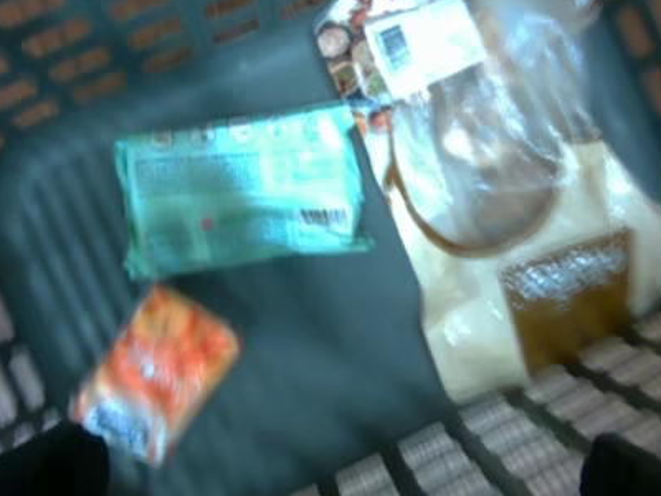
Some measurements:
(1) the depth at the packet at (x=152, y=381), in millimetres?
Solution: 259
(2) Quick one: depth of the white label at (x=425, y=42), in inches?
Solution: 10.6
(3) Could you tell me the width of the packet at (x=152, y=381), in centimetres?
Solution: 5.0
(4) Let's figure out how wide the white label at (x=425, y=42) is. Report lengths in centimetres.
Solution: 3.6
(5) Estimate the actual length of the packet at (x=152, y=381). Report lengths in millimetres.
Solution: 77
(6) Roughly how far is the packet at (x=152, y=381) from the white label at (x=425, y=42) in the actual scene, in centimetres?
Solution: 21.4
